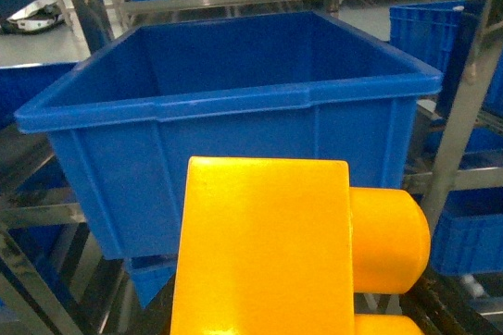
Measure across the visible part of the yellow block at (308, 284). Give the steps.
Actual size ≈ 5.0 cm
Opposite edges: (175, 284), (413, 284)
Size in pixels = 413 - 175 = 238 px
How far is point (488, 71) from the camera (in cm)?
42.0
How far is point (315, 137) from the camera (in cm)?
31.0
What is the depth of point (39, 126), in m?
0.29
